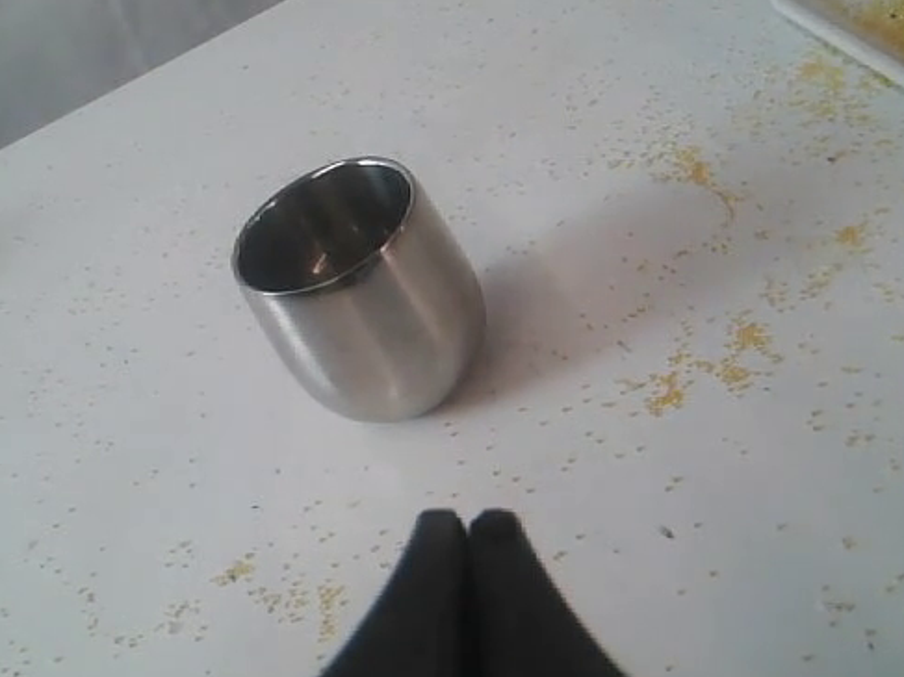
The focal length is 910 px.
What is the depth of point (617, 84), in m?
0.433
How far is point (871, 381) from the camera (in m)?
0.272
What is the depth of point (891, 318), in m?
0.286
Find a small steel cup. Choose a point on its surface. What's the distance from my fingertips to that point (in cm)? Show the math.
Where the fingertips would meet: pixel (466, 577), depth ≈ 12.0 cm
Small steel cup: pixel (355, 277), depth ≈ 27.7 cm
Forward = object depth - fingertip depth = 27.7 - 12.0 = 15.7 cm
Right of the fingertips ≈ -3.2 cm
Down from the fingertips ≈ -4.9 cm
Total distance = √(forward² + right² + down²) = √(15.7² + (-3.2)² + (-4.9)²) = 16.8 cm
